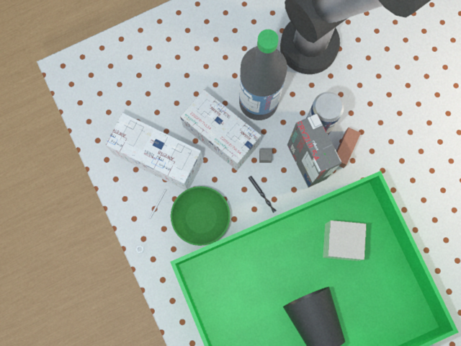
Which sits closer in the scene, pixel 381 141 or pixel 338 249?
pixel 338 249

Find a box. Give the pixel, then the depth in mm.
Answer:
(220, 130), 1069 mm

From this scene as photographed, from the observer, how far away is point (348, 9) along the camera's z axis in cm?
85.2

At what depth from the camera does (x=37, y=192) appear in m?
1.87

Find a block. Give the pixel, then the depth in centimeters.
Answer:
(347, 145), 110.6 centimeters

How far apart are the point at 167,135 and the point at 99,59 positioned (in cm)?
24.6

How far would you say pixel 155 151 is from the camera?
1.04m

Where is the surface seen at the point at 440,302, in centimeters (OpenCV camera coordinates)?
(35.5, 21.8, 101.2)

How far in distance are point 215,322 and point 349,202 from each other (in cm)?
33.0

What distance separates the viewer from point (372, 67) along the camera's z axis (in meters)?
1.17

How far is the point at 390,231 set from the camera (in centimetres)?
110.5

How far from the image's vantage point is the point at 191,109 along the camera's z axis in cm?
107.6

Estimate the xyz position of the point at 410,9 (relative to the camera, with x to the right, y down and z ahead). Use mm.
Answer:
(204, -186, 682)

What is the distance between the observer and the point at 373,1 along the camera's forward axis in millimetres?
777

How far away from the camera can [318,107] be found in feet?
3.32

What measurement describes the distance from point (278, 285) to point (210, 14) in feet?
1.78

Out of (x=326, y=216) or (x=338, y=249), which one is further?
(x=326, y=216)

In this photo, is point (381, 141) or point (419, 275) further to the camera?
point (381, 141)

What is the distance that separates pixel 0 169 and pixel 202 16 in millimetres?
1006
